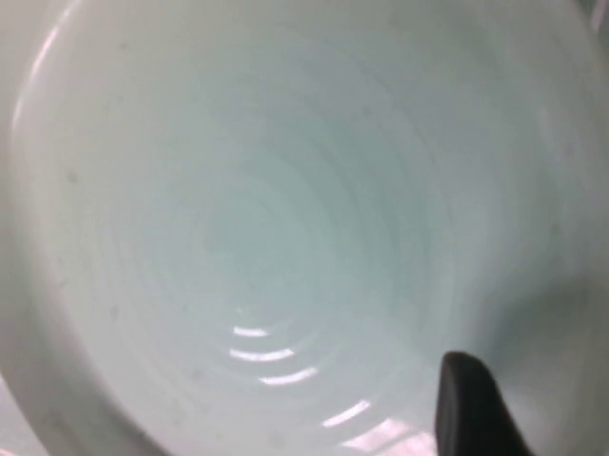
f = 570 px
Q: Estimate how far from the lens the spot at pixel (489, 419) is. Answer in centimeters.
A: 8.7cm.
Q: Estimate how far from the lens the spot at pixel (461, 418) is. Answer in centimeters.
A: 8.7cm.
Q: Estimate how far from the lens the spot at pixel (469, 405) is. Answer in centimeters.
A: 9.0cm.
